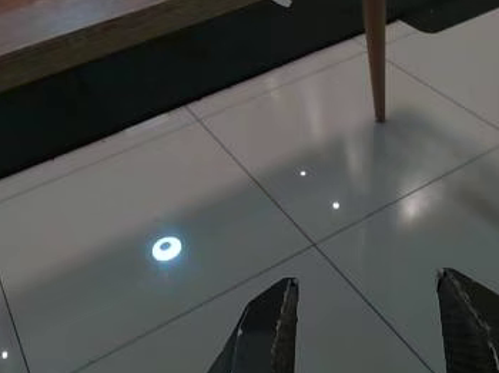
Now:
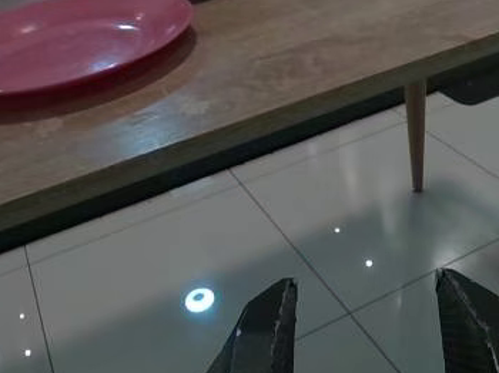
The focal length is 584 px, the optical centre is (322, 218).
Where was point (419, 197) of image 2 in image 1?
[382, 126]
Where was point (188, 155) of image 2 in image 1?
[115, 39]
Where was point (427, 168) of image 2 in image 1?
[388, 96]
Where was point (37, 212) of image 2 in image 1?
out of view
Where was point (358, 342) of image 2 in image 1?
[324, 272]
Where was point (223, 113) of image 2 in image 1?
out of view
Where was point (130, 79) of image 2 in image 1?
out of view
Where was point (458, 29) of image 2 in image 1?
out of view
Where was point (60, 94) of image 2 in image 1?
out of view
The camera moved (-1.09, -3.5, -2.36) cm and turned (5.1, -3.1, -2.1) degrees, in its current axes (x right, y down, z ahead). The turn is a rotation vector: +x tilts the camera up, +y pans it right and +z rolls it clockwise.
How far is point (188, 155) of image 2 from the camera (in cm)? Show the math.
In image 1: (115, 39)
Lens distortion: small
Without the rotation = (115, 39) rotated by (-5.1, 3.1, 2.1) degrees = (160, 90)
Shift in y = 90 - 155 = -65 px
Pixels from centre = 90 - 218 = -128 px
Depth = (focal length * move down - pixels from centre * move ahead) / shift = (584 * (-3.5) - (-128) * (-2.36)) / (-65) = (-2044 - 302.08) / (-65) = -2346.08 / (-65) = 36.1 cm
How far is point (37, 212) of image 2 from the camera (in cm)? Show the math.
In image 1: out of view, so can't triangulate
Depth by eye: about 32.3 cm
